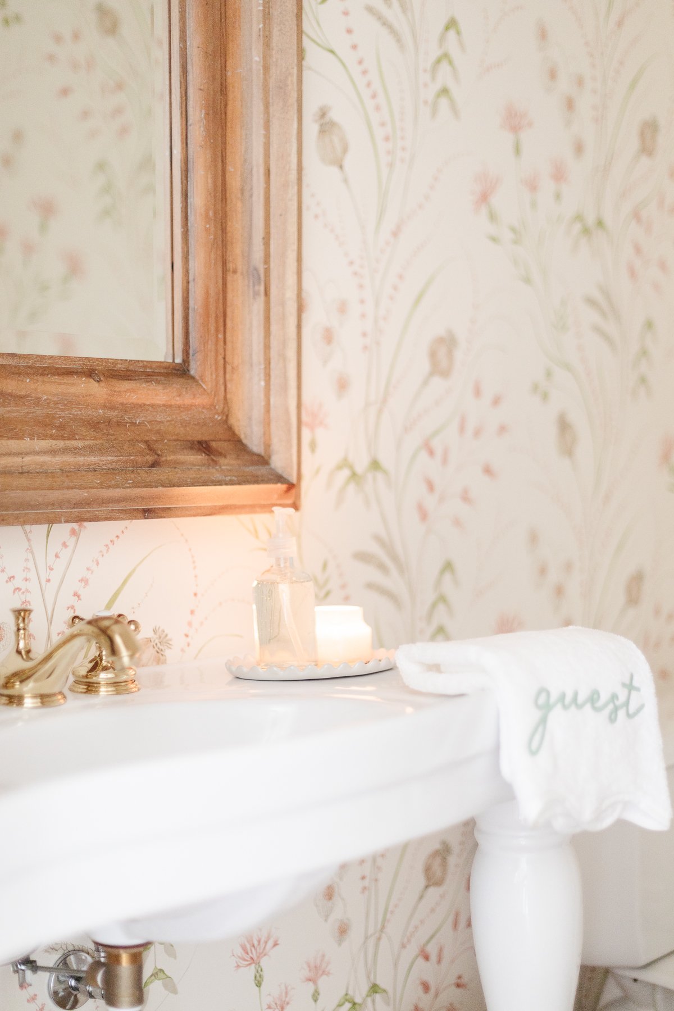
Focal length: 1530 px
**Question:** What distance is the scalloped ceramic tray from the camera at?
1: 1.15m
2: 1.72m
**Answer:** 2

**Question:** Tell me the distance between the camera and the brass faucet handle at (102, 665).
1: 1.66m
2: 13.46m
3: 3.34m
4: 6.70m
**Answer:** 1

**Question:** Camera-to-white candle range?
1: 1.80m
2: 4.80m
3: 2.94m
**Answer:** 1

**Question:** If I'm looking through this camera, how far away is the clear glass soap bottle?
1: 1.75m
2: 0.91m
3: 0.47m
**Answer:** 1

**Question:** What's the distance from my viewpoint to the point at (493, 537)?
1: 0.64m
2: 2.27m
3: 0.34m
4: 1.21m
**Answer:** 2

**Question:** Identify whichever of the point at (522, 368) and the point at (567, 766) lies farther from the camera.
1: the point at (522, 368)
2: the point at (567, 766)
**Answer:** 1

